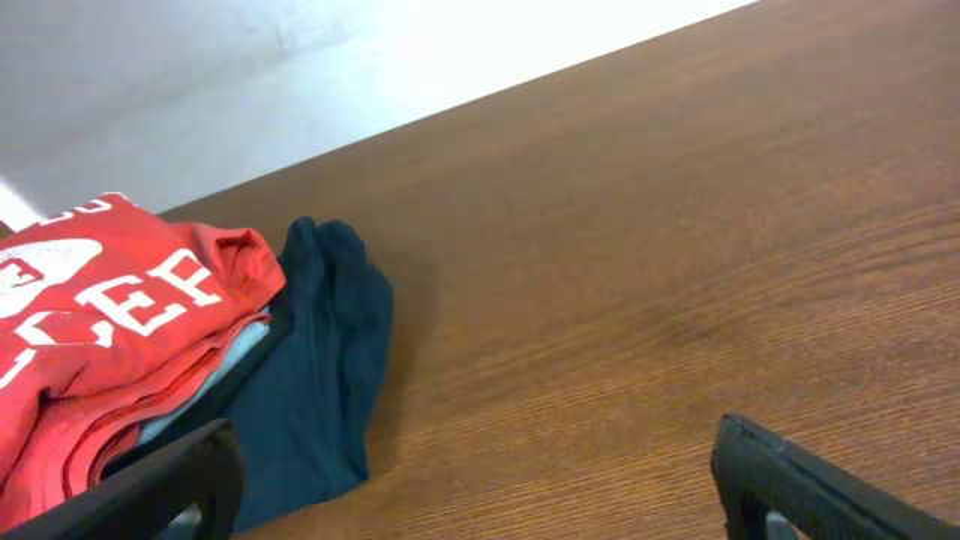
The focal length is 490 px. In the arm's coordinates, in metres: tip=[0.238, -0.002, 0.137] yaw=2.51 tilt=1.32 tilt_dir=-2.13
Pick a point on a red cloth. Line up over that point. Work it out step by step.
Red cloth: at (131, 290)
Where the gripper would land: below the image
Error right in the image ≈ -0.225 m
Error up in the image ≈ 0.154 m
Image right, in the arm's axes = (cos(yaw), sin(yaw)) = (cos(2.51), sin(2.51)) = (-0.807, 0.590)
Image up, in the arm's axes = (-sin(yaw), cos(yaw)) = (-0.590, -0.807)
Move = error right * image right + error up * image up = -0.225 * (-0.807, 0.590) + 0.154 * (-0.590, -0.807) = (0.091, -0.257) m
Goal = tip + move = (0.238, -0.002) + (0.091, -0.257) = (0.329, -0.259) m
Length of the move = sqrt(0.091^2 + (-0.257)^2) = 0.273 m
Lined up to begin with (within 0.02 m)? 0.273 >= 0.02, so no
